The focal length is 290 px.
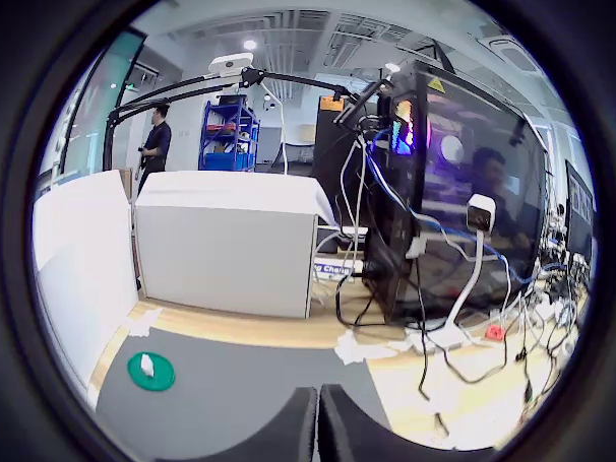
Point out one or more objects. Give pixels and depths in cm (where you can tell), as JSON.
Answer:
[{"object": "computer rack", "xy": [444, 207], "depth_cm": 42.7}, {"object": "lid", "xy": [162, 380], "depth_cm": 26.9}, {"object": "person", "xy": [154, 146]}, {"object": "terminal", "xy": [147, 365], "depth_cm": 28.4}]

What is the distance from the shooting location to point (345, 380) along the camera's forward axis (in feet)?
1.10

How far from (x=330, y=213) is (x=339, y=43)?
382.7 cm

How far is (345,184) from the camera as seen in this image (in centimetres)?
58.7

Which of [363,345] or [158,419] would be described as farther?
[363,345]

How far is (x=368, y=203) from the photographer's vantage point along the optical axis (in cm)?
58.0

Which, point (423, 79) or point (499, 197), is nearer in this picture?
point (423, 79)

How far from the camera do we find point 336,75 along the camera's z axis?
4467mm

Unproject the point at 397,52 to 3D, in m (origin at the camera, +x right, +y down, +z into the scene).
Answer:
(1.214, -2.494, 2.902)

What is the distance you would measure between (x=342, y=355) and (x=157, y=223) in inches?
14.81

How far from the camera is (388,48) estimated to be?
2.86 meters

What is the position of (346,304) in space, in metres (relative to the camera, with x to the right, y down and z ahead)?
(0.076, 0.147, 0.564)

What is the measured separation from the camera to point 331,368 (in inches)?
14.28

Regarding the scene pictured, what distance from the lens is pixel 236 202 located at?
0.44 meters

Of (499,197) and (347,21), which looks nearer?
(499,197)

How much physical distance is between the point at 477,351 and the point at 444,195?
0.29m

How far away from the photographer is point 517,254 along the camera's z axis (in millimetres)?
472

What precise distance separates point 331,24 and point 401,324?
300.8 cm
